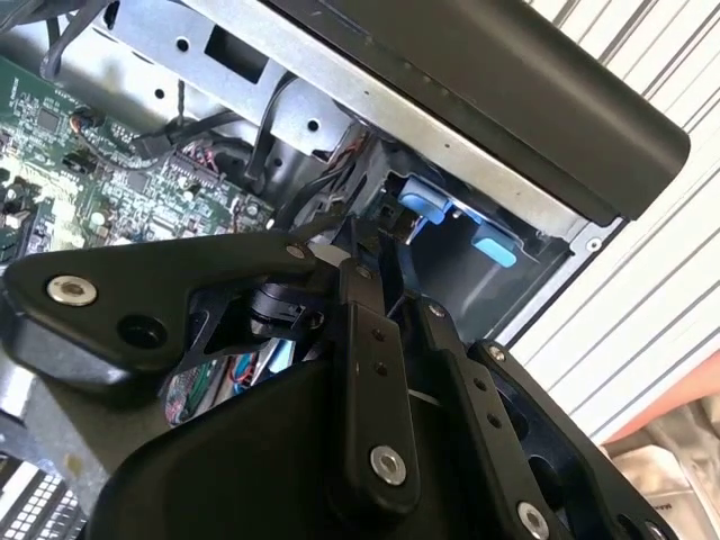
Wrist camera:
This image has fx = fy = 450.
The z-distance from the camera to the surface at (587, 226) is 14 centimetres.
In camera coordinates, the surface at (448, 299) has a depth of 22 centimetres.
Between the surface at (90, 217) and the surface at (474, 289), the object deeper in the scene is the surface at (90, 217).
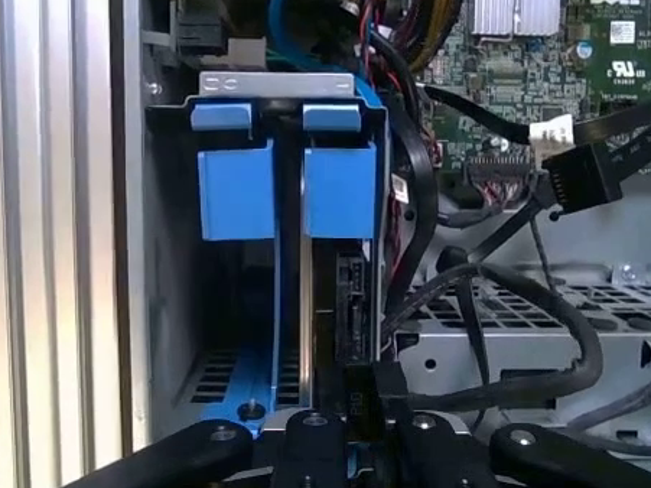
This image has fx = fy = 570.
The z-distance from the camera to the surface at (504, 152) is 30 centimetres.
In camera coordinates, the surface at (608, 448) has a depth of 21 centimetres.
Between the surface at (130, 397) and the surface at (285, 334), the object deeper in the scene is the surface at (285, 334).
